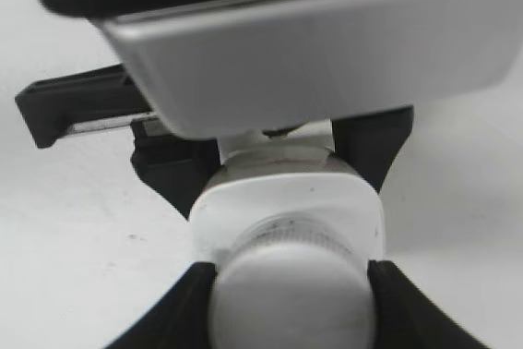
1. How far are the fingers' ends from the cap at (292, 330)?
around 0.022 meters
